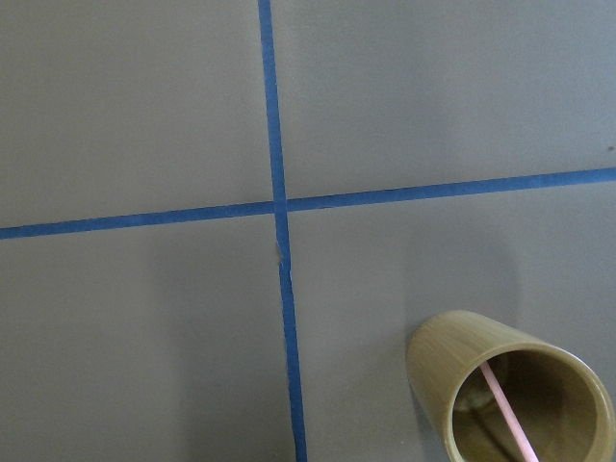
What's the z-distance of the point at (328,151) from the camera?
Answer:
around 36 centimeters
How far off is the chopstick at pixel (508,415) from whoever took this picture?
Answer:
around 24 centimeters
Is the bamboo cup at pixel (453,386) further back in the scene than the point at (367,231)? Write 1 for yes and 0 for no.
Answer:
0
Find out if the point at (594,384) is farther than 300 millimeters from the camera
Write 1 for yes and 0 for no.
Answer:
0
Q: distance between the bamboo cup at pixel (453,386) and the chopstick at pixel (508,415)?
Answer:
around 5 centimeters
